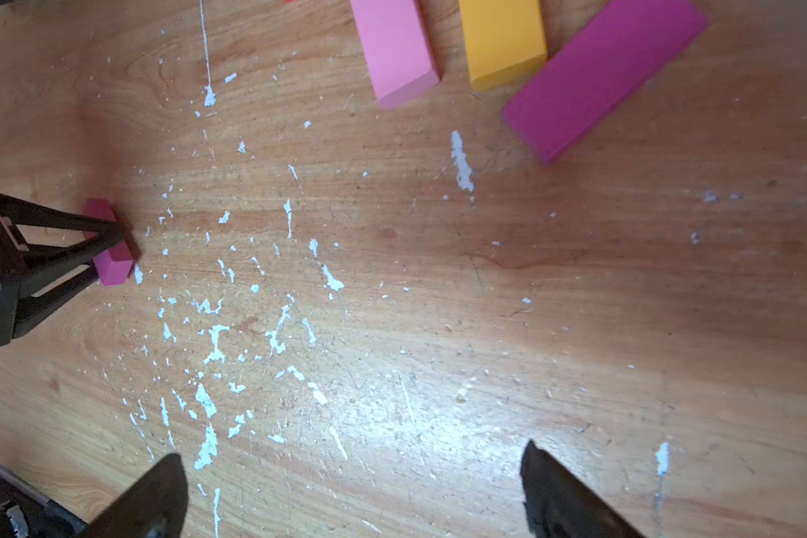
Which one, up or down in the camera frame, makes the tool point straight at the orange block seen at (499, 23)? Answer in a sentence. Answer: The answer is up.
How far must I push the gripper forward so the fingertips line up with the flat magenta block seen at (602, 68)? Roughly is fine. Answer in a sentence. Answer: The flat magenta block seen at (602, 68) is 87 mm ahead.
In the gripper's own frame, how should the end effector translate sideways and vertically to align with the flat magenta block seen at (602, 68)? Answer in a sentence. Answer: To center the flat magenta block seen at (602, 68) on the tool axis, the gripper moves 91 mm right and 92 mm up.
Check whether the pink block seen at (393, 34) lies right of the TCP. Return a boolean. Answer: True
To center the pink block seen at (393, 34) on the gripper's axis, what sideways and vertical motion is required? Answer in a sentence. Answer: The sideways and vertical offset from the gripper's axis to the pink block seen at (393, 34) is 16 mm right and 107 mm up.
